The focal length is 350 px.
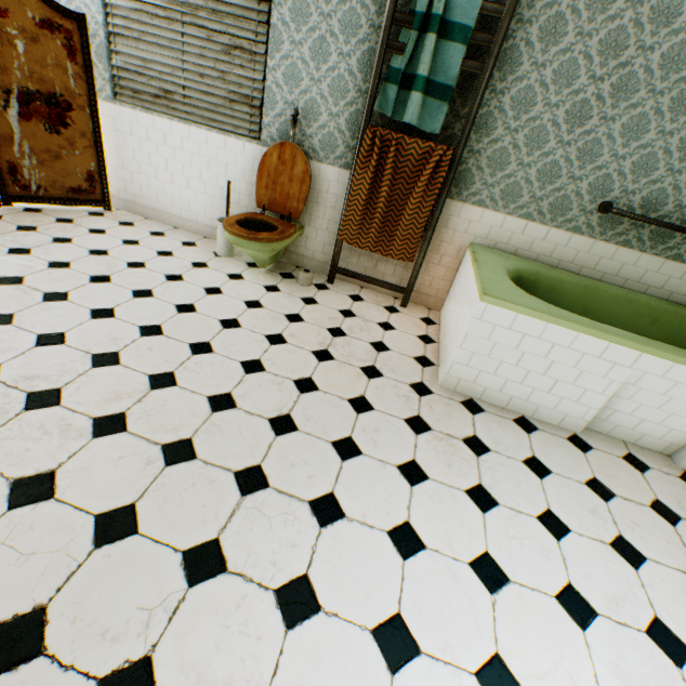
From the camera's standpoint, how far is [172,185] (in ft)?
13.5

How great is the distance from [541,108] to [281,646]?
4.01m

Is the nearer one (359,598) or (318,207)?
(359,598)

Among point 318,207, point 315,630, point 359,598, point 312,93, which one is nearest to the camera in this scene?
point 315,630

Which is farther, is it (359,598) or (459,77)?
(459,77)

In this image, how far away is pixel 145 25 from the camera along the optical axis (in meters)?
3.41

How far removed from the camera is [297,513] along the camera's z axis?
5.51 ft

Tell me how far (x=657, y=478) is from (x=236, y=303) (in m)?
3.55

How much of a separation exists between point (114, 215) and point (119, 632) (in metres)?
4.46

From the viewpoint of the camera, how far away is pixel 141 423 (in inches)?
74.8

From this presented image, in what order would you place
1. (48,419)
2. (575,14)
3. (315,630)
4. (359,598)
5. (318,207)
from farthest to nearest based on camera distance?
(318,207) > (575,14) > (48,419) > (359,598) > (315,630)

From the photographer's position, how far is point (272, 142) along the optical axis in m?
3.61

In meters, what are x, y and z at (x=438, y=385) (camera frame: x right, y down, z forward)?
(0.78, 0.35, 2.82)

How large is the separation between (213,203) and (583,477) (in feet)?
14.5

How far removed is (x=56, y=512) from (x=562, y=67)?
438cm

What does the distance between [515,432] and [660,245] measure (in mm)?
2379

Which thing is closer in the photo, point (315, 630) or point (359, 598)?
point (315, 630)

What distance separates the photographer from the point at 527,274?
3321 mm

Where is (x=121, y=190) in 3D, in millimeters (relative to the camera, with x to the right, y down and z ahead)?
(-2763, -1898, 4313)

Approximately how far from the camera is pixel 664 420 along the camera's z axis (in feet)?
8.36

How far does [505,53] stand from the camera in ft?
9.29

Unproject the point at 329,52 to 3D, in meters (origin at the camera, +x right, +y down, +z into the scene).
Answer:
(-0.12, -2.62, 3.12)

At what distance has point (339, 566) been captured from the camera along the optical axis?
5.01 ft
